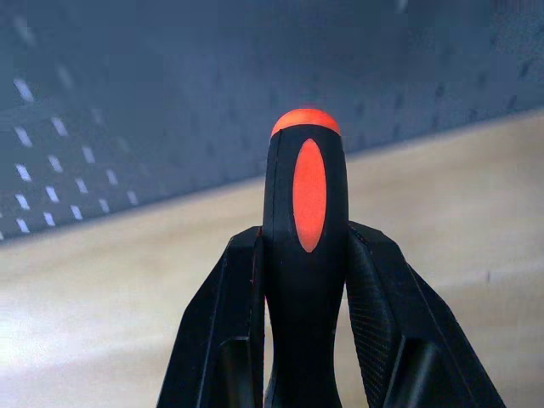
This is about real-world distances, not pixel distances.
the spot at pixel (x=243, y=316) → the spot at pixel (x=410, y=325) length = 0.031 m.
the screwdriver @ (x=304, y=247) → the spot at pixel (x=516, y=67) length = 0.222 m.
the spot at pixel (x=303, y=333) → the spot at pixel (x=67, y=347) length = 0.202 m.
